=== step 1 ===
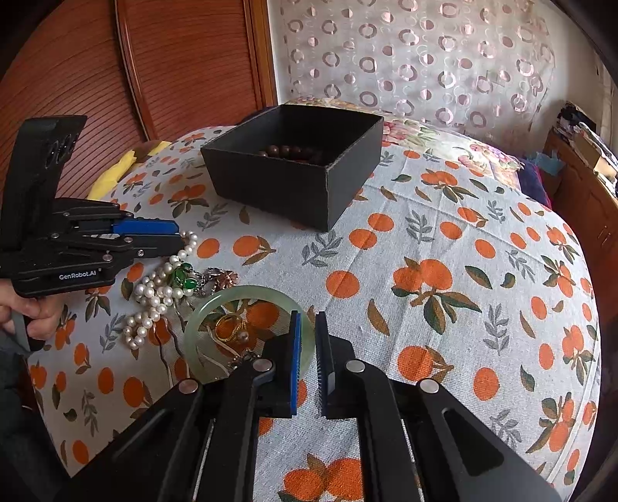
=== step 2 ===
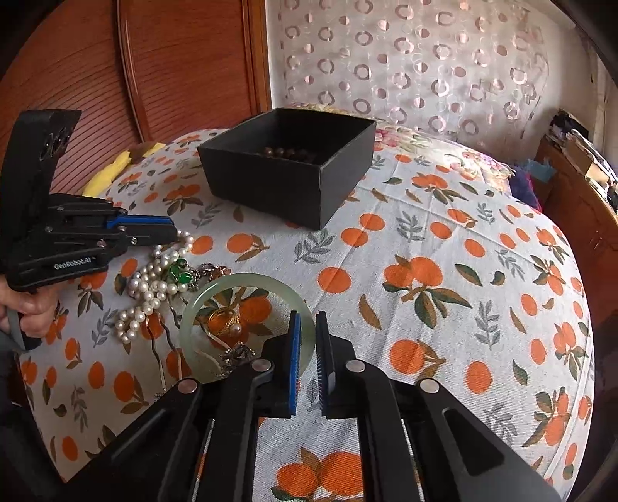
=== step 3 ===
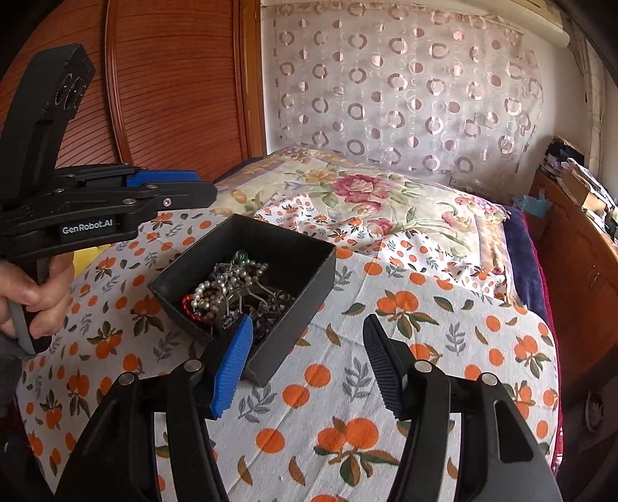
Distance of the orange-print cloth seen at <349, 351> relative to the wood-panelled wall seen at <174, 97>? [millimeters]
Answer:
1088 mm
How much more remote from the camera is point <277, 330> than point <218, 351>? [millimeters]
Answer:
70 mm
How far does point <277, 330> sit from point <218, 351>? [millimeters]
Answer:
73 mm
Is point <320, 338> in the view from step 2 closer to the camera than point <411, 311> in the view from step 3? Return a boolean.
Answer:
true
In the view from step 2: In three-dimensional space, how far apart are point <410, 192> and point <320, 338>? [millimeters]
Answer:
186 mm
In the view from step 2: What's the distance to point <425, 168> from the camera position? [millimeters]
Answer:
249 mm
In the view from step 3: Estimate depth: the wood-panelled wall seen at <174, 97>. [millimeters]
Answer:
698 mm
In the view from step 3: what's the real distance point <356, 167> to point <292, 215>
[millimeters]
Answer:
641 mm
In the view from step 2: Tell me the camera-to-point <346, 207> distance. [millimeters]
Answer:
203 mm
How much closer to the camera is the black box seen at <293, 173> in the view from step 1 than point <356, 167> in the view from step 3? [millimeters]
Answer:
1073 mm
